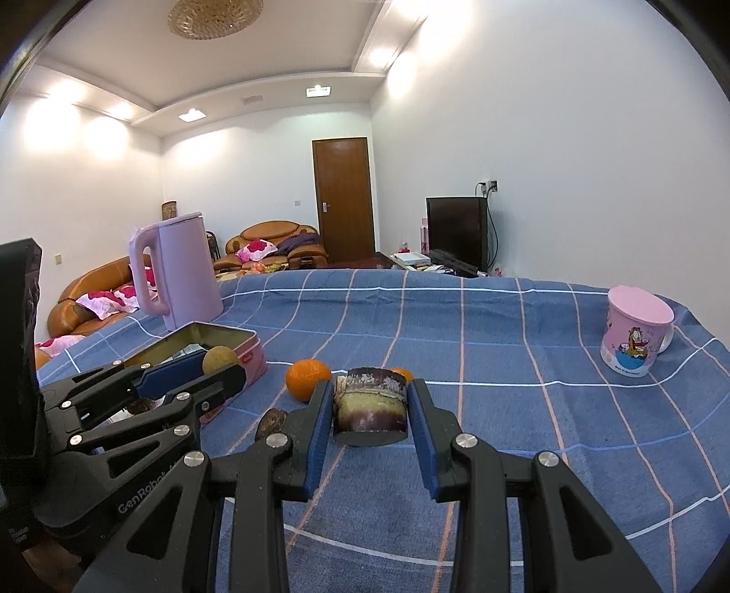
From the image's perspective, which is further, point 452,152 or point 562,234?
point 452,152

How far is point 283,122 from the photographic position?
3.50 metres

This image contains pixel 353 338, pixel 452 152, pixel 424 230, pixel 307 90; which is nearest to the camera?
pixel 353 338

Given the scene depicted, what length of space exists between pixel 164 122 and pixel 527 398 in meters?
4.98

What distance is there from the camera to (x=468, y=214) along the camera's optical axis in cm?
155.2

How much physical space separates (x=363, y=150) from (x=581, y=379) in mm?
4591

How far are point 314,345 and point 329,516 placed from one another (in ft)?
0.81

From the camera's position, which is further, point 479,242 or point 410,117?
point 410,117

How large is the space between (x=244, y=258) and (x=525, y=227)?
3.10 m

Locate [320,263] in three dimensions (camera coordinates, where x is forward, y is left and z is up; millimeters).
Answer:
(3359, 584, 618)

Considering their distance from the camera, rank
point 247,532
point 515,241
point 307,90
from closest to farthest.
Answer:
point 247,532, point 515,241, point 307,90

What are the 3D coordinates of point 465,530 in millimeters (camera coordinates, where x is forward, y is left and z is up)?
(44, -21, -47)

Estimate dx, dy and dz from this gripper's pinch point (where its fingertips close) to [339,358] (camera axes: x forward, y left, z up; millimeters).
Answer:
(205, 36, -17)

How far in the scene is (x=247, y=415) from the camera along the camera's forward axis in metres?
0.24

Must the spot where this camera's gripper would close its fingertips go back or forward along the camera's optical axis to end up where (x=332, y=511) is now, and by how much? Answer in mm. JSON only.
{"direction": "forward", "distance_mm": 20}

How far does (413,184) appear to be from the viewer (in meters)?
2.69

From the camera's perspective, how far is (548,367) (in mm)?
268

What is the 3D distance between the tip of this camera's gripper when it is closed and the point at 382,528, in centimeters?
9.6

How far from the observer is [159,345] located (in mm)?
303

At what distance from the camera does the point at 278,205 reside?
3.93 metres

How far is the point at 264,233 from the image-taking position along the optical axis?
3.69 metres

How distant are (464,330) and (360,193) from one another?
429.3cm

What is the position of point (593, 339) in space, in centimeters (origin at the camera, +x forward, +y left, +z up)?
(29.9, -31.7, -3.5)

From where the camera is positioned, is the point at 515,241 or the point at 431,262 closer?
the point at 515,241

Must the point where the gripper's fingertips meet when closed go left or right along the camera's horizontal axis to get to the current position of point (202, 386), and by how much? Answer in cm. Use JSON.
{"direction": "left", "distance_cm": 8.6}

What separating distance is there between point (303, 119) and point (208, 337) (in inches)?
178.02

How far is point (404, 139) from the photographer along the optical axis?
2.62 m
